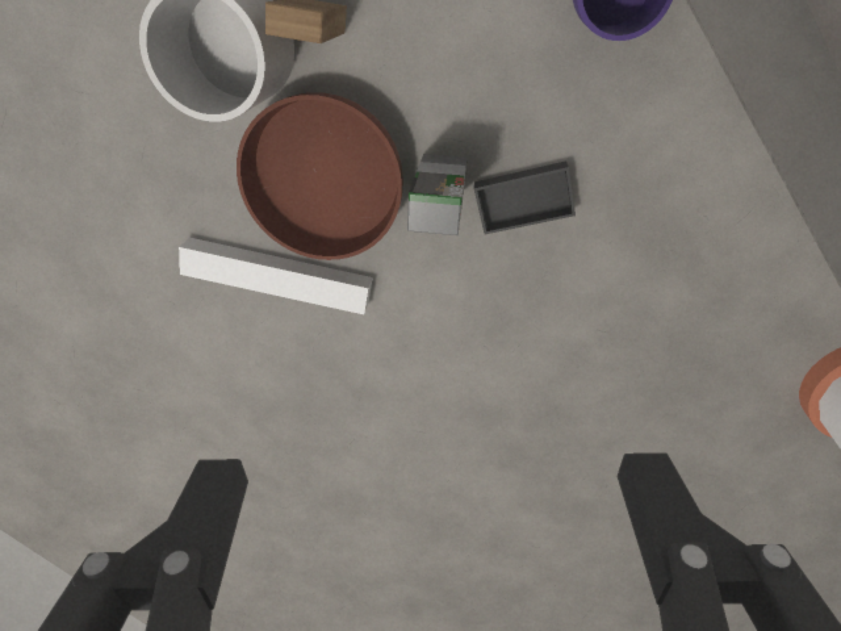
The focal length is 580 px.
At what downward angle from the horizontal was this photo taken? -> 59 degrees
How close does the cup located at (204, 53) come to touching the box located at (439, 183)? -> 10.4 centimeters
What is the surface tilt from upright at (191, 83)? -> 0 degrees
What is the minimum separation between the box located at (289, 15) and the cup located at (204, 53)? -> 0.5 centimeters
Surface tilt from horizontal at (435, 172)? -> 90 degrees
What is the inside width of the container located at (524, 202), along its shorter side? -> 3.2 centimeters
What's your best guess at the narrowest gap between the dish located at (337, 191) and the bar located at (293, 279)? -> 2.2 centimeters
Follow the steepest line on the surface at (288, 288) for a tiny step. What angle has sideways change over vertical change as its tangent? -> 90 degrees
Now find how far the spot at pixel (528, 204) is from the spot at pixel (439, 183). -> 9.2 centimeters
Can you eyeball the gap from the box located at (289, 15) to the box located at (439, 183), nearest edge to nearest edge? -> 9.2 centimeters
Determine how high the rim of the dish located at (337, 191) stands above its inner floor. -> 2.3 centimeters
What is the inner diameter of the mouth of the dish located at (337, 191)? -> 11.0 centimeters
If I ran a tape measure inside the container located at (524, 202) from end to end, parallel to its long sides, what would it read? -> 6.2 centimeters
